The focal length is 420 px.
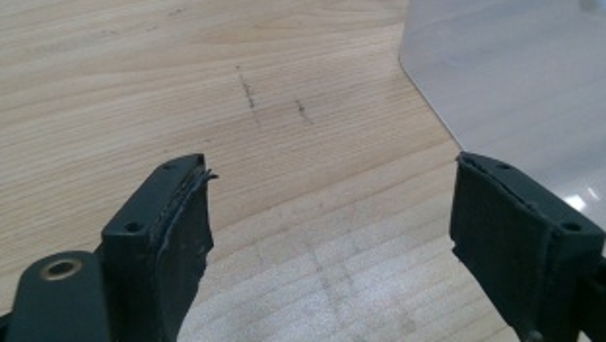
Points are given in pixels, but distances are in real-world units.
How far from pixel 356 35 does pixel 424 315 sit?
14.4 centimetres

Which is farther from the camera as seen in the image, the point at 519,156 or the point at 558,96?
the point at 519,156

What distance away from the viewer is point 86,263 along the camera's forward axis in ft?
0.217

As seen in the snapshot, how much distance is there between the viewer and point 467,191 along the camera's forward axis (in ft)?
0.323

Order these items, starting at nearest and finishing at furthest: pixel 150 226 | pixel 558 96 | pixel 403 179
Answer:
1. pixel 150 226
2. pixel 558 96
3. pixel 403 179

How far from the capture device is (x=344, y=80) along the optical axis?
207mm

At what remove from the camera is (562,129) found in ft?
0.445

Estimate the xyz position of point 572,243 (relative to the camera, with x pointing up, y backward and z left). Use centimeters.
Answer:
(-1.2, -7.1, -4.4)

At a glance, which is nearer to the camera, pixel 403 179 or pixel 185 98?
pixel 403 179

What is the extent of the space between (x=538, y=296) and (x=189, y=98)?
0.550 feet

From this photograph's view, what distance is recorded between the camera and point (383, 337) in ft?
0.475

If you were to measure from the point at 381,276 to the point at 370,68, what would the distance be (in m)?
0.105

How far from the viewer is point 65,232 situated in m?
0.164

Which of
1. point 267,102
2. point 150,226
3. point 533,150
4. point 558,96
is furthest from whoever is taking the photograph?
point 267,102

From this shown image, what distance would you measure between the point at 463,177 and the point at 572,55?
5.6cm

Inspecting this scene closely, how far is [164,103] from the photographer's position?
19.9cm

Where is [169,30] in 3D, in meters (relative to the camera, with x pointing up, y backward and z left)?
(0.077, -0.226, 0.073)

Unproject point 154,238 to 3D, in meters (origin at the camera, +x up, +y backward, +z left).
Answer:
(-0.011, -0.070, 0.025)

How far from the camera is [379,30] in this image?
0.741ft

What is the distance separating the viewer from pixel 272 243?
0.533 ft

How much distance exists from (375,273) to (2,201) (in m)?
0.154

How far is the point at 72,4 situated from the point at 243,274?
0.195 m

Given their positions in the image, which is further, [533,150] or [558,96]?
[533,150]
